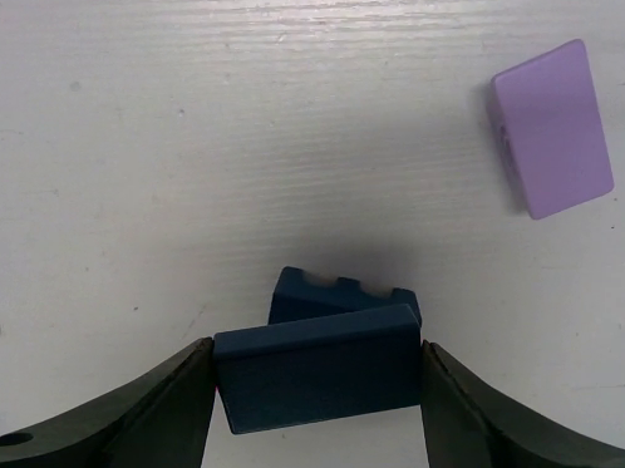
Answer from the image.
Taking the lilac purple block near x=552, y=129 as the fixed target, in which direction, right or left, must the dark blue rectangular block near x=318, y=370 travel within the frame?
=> Right.
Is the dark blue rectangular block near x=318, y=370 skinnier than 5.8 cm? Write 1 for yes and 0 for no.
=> 1
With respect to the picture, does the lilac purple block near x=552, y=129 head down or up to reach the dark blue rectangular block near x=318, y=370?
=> Down.
